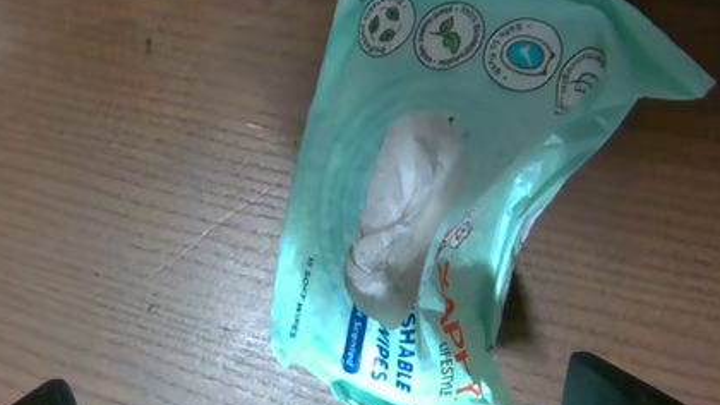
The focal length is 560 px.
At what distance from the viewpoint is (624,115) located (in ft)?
0.422

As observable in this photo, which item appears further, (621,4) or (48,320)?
(48,320)

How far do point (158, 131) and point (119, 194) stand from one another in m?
0.024

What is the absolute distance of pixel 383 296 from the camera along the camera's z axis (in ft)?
0.393

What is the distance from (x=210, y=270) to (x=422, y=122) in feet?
0.279

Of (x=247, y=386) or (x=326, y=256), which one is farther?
(x=247, y=386)

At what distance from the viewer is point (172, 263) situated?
166mm

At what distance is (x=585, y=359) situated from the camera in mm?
93

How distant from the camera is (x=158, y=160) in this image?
16.0 cm

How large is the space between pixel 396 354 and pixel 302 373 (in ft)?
0.193

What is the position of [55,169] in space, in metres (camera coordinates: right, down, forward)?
(-0.095, -0.010, 0.165)

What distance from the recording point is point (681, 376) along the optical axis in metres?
0.154

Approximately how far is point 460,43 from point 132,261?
117 millimetres

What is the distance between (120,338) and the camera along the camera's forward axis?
17.5 centimetres

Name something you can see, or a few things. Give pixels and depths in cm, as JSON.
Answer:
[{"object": "crumpled mint-green plastic wipes pack", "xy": [438, 201], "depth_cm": 11.8}]

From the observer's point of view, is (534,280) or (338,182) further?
(534,280)

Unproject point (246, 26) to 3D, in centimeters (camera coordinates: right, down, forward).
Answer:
(-3.1, -4.7, 14.9)

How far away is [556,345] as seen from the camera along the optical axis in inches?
6.16
